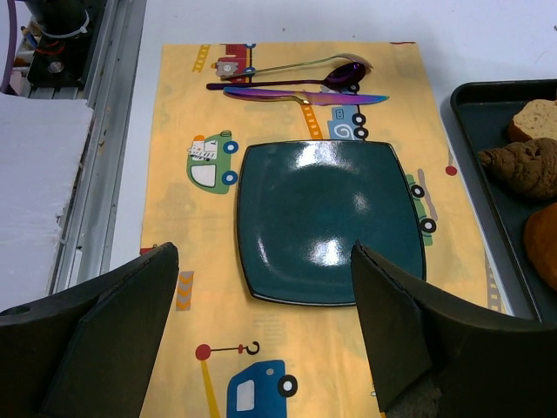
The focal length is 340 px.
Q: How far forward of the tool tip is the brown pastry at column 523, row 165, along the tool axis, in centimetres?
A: 19.4
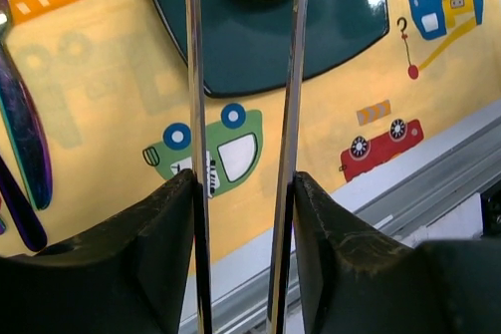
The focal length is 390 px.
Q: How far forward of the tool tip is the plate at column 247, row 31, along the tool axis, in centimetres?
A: 13.0
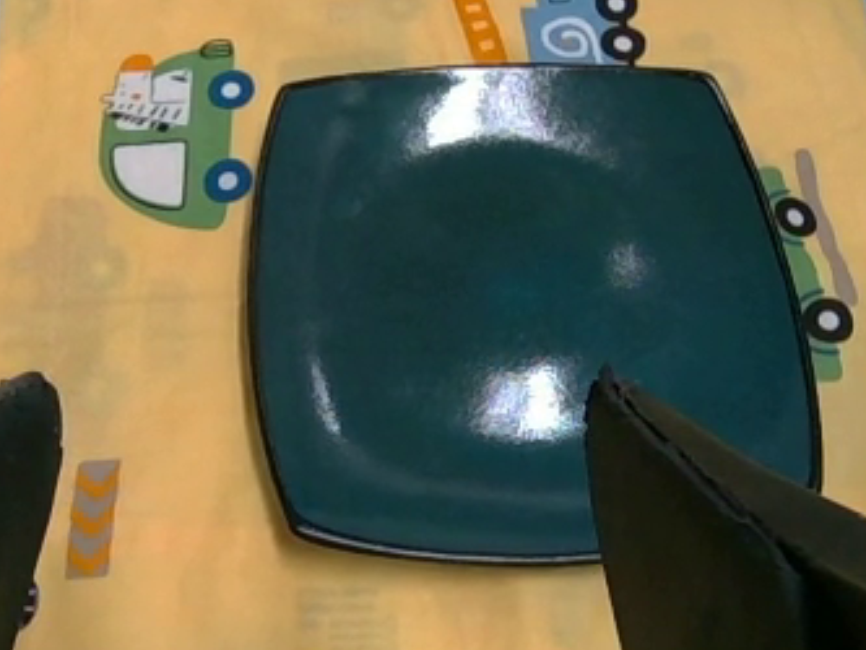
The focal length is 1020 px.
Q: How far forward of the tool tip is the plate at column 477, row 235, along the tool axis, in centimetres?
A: 16.0
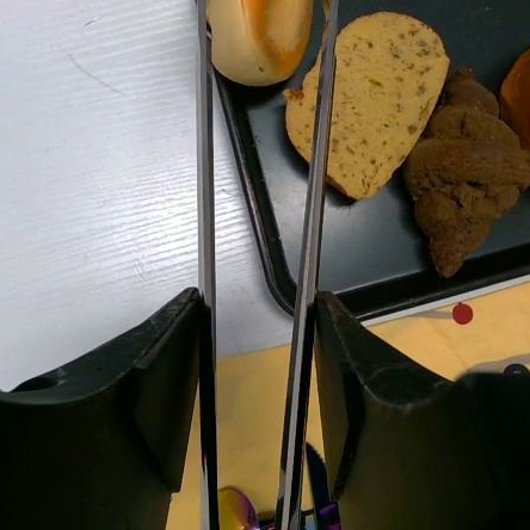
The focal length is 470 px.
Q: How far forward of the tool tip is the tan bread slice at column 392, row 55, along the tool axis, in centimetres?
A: 18.2
